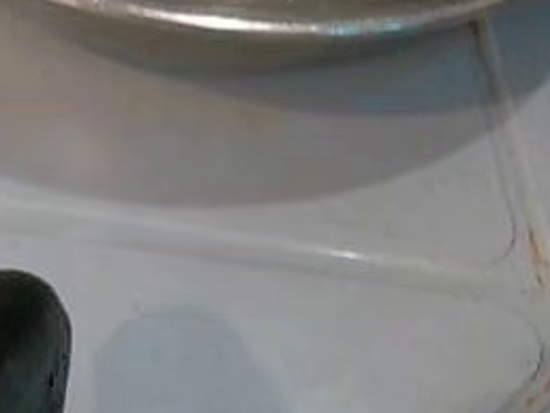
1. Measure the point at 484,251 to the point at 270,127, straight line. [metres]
The 3D distance between the point at 484,251 and the point at 270,127 comes to 0.041 m.
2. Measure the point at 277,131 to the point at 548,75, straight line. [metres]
The 3D distance between the point at 277,131 and the point at 548,75 comes to 0.054 m.
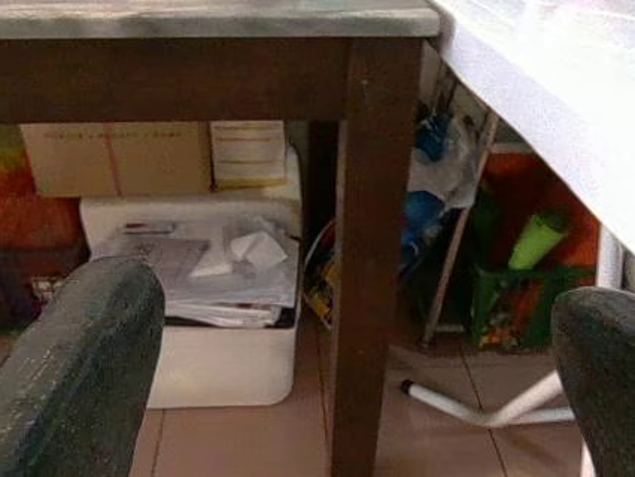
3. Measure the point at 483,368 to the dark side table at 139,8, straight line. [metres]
The 3D distance between the point at 483,368 and the dark side table at 139,8 comes to 0.900 m.
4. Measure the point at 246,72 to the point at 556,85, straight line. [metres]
The 3D distance between the point at 246,72 and the point at 556,85 comes to 0.256 m.
